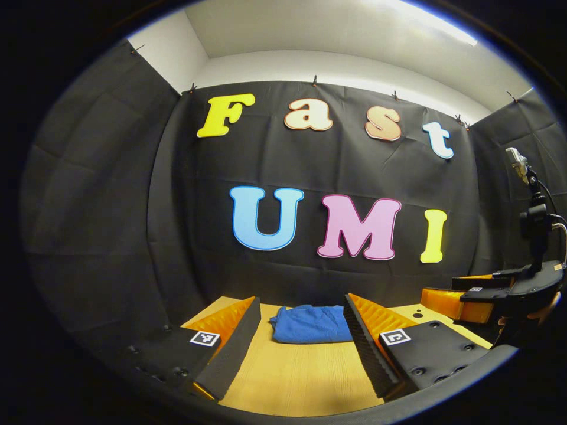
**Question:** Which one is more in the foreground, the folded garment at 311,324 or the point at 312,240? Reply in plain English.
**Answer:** Looks like the folded garment at 311,324.

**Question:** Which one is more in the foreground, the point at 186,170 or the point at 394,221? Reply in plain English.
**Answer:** Looks like the point at 394,221.

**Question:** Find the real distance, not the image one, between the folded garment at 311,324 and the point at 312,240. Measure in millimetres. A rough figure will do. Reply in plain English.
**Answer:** 408 millimeters

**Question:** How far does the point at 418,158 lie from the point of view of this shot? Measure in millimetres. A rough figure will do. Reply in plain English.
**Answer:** That's 744 millimeters.

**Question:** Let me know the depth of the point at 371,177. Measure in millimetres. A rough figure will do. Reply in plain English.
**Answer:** About 786 millimeters from the camera.

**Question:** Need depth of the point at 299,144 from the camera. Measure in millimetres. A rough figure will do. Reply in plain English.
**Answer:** 824 millimeters from the camera.

